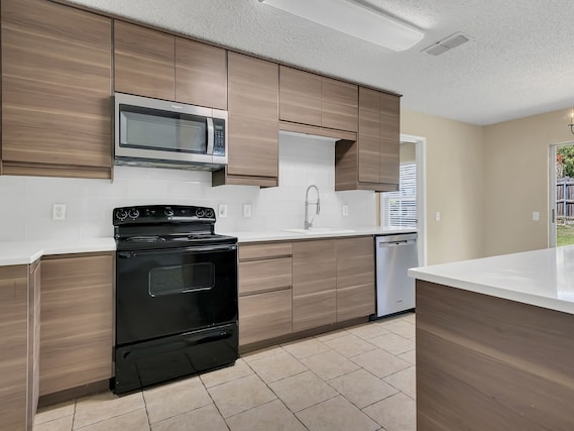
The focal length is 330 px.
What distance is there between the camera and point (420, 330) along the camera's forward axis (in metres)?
1.29

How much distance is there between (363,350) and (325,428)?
103 centimetres

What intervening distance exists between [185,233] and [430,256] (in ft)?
11.1

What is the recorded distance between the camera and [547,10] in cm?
212

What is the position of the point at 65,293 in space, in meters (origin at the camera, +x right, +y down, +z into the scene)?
(-1.30, 0.46, 1.98)

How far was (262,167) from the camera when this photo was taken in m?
2.88

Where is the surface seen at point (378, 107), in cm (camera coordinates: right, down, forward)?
(102, -119, 358)

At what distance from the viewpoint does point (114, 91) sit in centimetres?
229

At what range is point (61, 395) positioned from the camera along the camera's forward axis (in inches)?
80.6

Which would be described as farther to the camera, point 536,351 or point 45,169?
point 45,169

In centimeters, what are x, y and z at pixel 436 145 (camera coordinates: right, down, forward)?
(214, -99, 460)

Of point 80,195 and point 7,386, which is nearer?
point 7,386

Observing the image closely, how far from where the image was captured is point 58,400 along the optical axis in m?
2.04

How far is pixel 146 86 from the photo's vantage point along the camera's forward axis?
238cm

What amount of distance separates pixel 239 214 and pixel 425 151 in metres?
2.86

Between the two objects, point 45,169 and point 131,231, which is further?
point 131,231

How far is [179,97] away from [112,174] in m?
0.74

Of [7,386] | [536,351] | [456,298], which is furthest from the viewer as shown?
[7,386]

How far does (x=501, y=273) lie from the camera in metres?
1.21

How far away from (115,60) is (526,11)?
2798mm

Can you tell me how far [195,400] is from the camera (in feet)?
6.67

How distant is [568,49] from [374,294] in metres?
2.70

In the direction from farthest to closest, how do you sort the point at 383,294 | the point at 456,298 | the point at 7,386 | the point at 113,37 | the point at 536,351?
the point at 383,294 → the point at 113,37 → the point at 7,386 → the point at 456,298 → the point at 536,351
